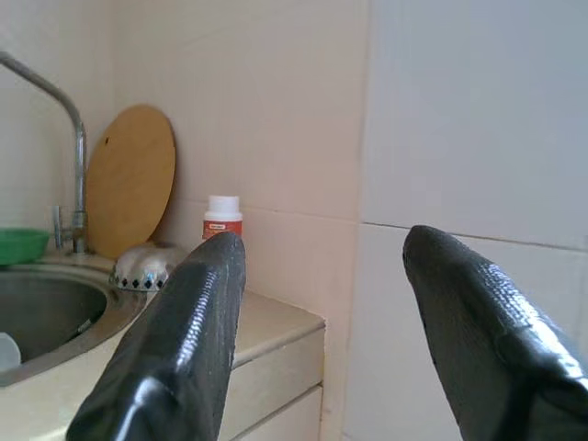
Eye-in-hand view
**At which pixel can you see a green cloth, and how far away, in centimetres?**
There isn't a green cloth in this view.

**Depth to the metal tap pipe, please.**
66.6 cm

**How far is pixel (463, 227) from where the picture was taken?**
33.9 cm

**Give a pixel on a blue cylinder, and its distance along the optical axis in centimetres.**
There isn't a blue cylinder in this view.

